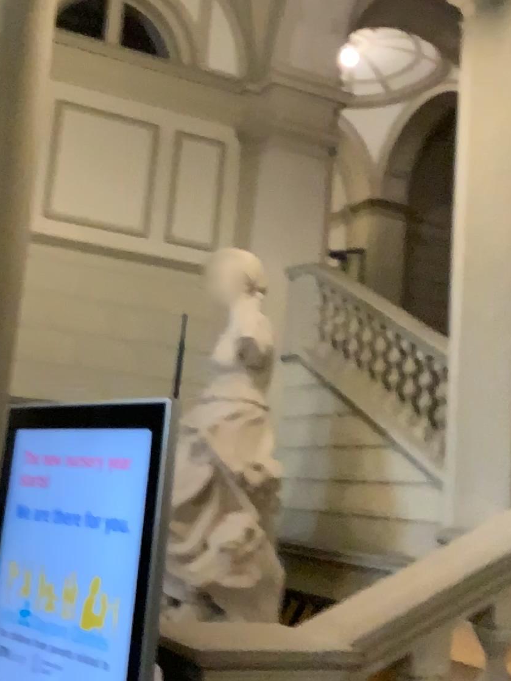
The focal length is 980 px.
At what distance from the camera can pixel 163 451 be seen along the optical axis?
2.18 meters

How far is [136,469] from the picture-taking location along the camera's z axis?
221 centimetres

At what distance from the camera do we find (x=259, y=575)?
2697 mm

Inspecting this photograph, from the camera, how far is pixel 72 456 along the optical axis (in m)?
2.42

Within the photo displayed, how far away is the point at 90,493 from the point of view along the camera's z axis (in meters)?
2.34

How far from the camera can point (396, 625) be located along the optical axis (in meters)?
2.58

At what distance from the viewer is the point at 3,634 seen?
2.56m

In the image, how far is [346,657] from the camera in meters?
2.48

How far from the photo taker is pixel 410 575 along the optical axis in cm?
265
